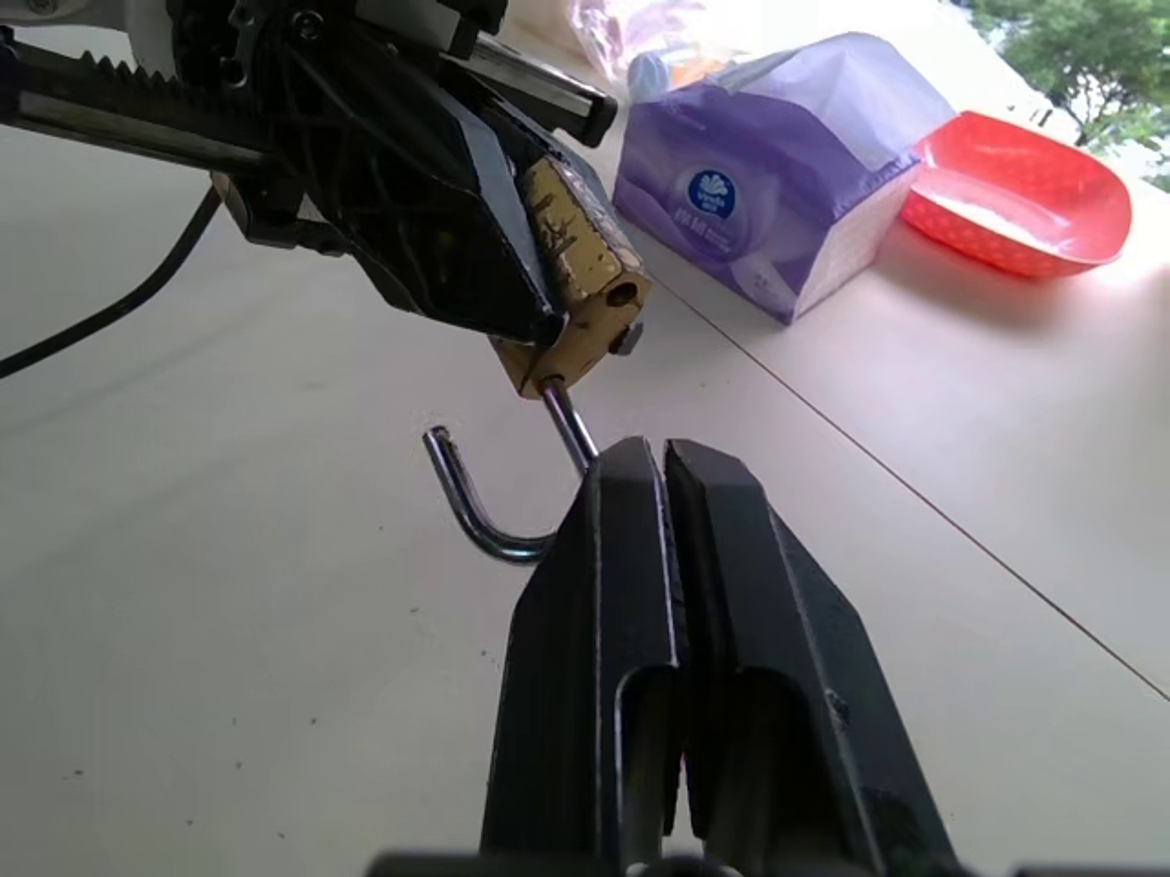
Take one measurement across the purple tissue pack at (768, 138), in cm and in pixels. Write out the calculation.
True size ≈ 15.6 cm
Opposite edges: (644, 55), (891, 221)
Apparent size = √((891 - 644)² + (221 - 55)²) = 298 px
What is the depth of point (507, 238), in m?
0.095
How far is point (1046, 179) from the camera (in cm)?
51.9
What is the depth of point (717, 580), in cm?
6.7
